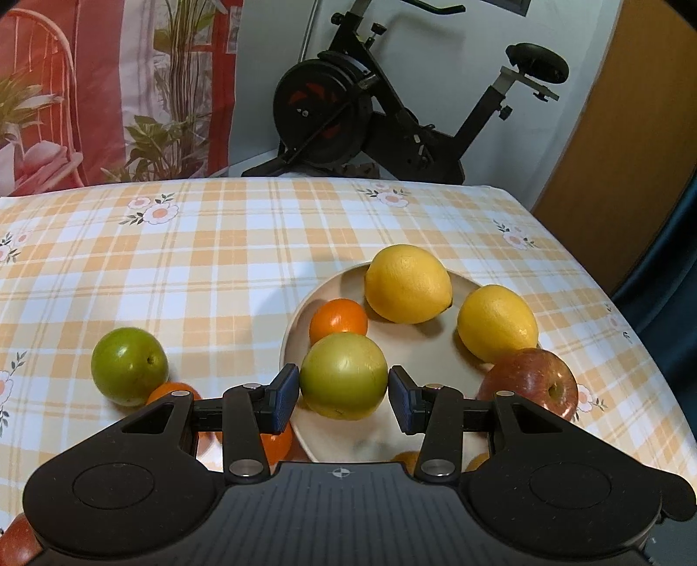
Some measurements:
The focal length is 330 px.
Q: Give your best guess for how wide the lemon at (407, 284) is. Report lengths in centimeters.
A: 5.9cm
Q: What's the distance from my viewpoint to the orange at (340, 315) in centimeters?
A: 18.9cm
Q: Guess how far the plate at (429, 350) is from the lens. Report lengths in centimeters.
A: 22.6cm
